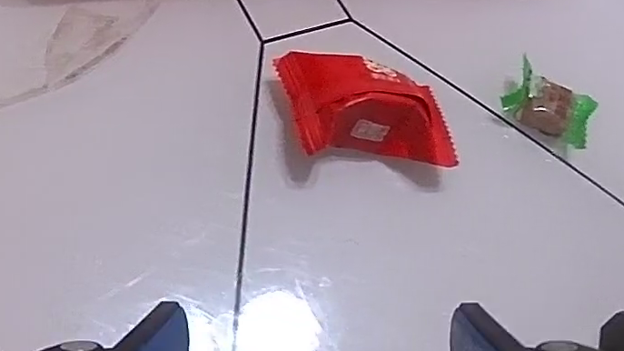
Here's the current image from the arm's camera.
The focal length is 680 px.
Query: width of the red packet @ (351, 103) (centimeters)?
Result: 3.4
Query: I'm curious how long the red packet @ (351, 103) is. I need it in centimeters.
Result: 5.8
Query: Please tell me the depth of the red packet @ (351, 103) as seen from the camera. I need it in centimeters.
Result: 24.4
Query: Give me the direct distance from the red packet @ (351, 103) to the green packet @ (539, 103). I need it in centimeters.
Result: 9.4
